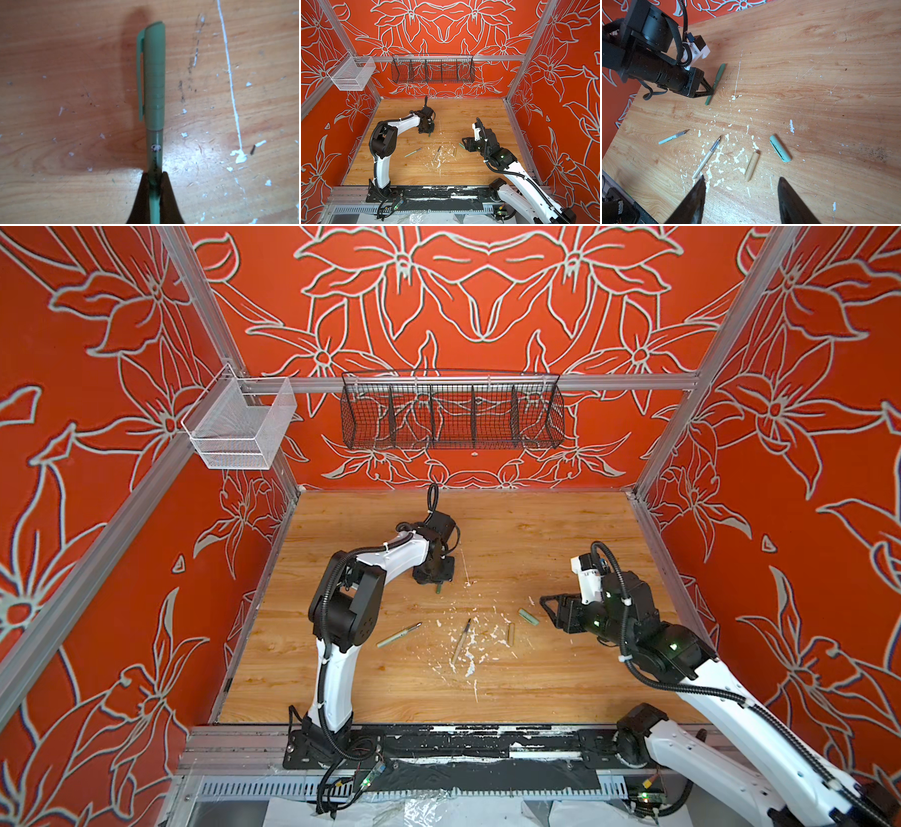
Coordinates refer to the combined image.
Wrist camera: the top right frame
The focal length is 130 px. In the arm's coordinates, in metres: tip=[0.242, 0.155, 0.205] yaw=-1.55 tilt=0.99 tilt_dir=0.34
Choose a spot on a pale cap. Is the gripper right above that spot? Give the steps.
Pale cap: pixel (780, 148)
Spot straight below the gripper: (782, 179)
Gap right in the image ≈ 0.005 m
Gap up in the image ≈ 0.053 m
Image right, in the arm's axes = (cos(yaw), sin(yaw)) = (cos(-1.55), sin(-1.55)) = (0.021, -1.000)
Image up, in the arm's axes = (-sin(yaw), cos(yaw)) = (1.000, 0.021)
Move = gap right × image right + gap up × image up = 0.005 × (0.021, -1.000) + 0.053 × (1.000, 0.021) = (0.053, -0.004) m
New position = tip + move = (0.242, 0.155) + (0.053, -0.004) = (0.295, 0.151) m
Length of the move = √(0.053² + (-0.004)²) = 0.053 m
Lined up (within 0.02 m)? 0.053 ≥ 0.02, so no
